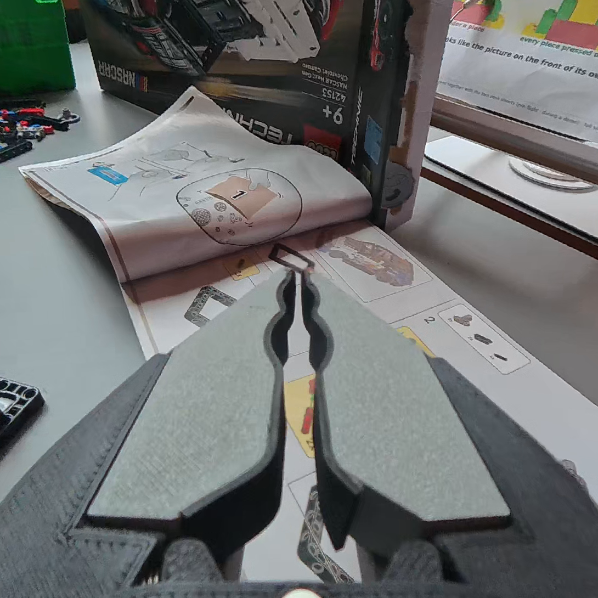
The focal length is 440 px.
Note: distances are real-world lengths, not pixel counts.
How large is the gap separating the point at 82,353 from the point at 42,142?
309mm

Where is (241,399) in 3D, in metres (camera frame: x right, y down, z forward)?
(-0.011, 0.020, 0.084)

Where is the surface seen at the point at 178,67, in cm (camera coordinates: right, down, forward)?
(-12.4, -23.6, 46.2)

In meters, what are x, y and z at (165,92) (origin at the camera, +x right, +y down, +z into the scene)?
(-0.148, -0.225, 0.496)

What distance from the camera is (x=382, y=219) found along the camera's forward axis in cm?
34.0

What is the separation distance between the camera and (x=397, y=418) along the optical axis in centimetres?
8.0

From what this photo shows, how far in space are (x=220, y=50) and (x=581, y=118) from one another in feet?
0.999

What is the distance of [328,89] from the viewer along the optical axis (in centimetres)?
35.4

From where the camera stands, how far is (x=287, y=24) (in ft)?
1.159

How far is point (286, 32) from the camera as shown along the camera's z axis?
0.358 metres

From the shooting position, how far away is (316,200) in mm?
317

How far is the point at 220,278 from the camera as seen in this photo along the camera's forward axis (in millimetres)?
288

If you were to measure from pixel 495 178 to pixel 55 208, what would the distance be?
391 mm

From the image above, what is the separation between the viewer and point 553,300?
0.296 metres

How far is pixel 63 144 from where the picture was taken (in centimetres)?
44.6

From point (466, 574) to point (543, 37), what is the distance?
15.23 inches
